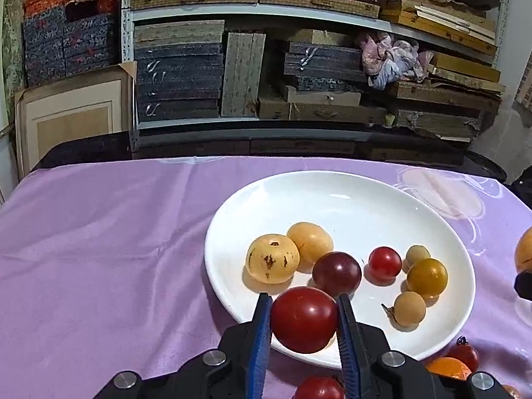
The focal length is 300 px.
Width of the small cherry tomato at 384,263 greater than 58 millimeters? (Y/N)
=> N
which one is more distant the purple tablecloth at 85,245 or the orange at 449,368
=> the purple tablecloth
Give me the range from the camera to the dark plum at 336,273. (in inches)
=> 9.3 inches
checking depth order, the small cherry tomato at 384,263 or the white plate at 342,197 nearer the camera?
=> the small cherry tomato
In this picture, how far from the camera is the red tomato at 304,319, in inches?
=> 4.1 inches
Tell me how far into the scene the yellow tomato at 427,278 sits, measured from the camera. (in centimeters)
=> 24.5 centimeters
